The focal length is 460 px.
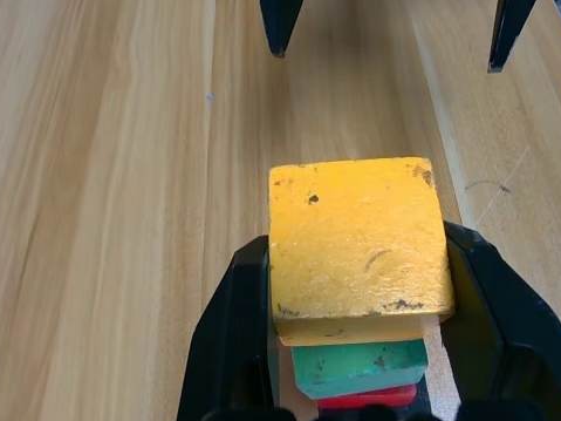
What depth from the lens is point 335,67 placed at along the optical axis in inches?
11.71

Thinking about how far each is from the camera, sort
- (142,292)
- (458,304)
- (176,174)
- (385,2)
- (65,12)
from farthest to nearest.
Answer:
(65,12), (385,2), (176,174), (142,292), (458,304)

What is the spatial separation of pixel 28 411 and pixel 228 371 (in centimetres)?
20.2

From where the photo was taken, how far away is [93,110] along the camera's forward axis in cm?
31.5

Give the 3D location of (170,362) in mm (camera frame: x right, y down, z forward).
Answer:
(-54, 75, 225)

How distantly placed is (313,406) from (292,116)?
6.55 inches

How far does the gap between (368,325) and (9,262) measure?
0.243 m

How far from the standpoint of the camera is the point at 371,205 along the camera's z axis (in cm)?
10.6

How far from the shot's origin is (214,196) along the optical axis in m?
0.267

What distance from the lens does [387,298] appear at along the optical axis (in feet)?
0.317

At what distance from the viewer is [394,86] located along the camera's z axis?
0.283m

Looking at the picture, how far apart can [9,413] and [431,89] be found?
0.288m

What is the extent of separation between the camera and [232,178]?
0.888 feet

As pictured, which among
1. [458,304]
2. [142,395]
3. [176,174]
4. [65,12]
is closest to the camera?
[458,304]

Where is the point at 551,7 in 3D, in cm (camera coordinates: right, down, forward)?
(17.3, -12.9, 29.2)

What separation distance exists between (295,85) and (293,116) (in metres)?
0.025

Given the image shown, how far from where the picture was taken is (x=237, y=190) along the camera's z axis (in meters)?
0.266

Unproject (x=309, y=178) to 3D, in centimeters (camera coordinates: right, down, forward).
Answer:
(0.7, -0.8, 11.1)

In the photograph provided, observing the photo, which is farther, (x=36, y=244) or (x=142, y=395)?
(x=36, y=244)

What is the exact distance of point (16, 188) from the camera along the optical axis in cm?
29.4

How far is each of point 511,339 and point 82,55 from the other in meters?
0.350

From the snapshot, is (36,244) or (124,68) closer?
(36,244)

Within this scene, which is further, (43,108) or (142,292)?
(43,108)
